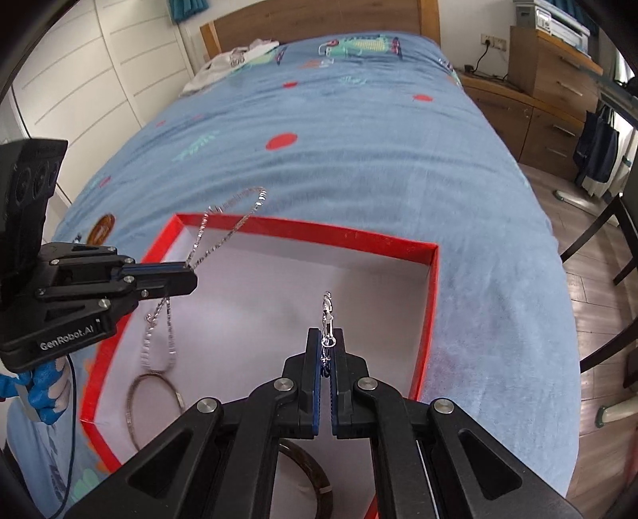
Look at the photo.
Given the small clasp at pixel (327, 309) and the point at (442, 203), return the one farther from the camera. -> The point at (442, 203) is farther.
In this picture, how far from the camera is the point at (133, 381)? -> 0.142m.
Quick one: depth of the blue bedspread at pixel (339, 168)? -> Roughly 0.227m.
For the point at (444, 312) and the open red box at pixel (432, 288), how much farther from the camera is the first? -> 0.026m behind.
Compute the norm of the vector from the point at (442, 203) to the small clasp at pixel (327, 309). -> Around 0.137m, point to point.
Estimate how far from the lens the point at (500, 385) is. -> Roughly 0.104m from the viewpoint.
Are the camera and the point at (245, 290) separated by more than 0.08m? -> yes
